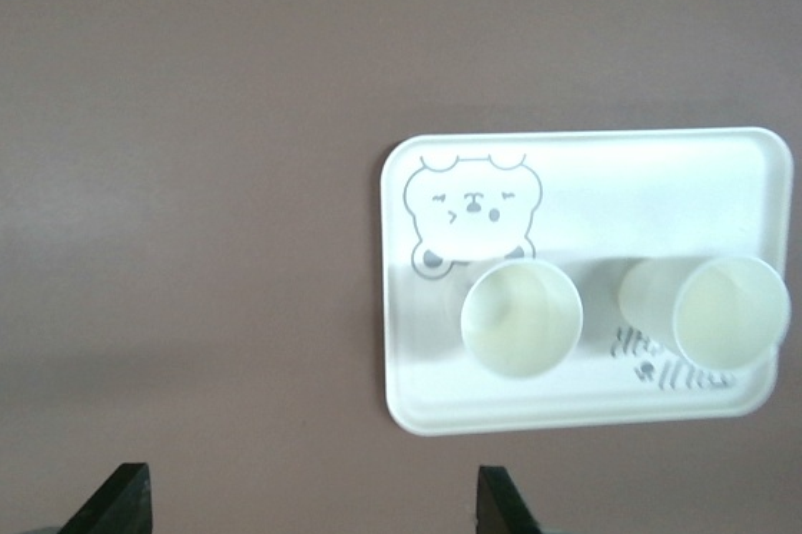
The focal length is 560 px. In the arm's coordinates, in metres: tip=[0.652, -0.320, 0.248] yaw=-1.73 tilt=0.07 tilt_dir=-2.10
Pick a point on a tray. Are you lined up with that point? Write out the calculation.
Tray: at (602, 179)
Where the gripper would land: (313, 330)
Offset right in the image ≈ 0.217 m
Offset up in the image ≈ 0.109 m
Image right, in the arm's axes = (cos(yaw), sin(yaw)) = (cos(-1.73), sin(-1.73)) = (-0.159, -0.987)
Image up, in the arm's axes = (-sin(yaw), cos(yaw)) = (0.987, -0.159)
Move = offset right · image right + offset up · image up = 0.217 · (-0.159, -0.987) + 0.109 · (0.987, -0.159) = (0.073, -0.232) m
Target = tip + move = (0.652, -0.320) + (0.073, -0.232) = (0.725, -0.552) m
Length of the move = √(0.073² + (-0.232)²) = 0.243 m
Lined up (within 0.02 m)? 0.243 ≥ 0.02, so no
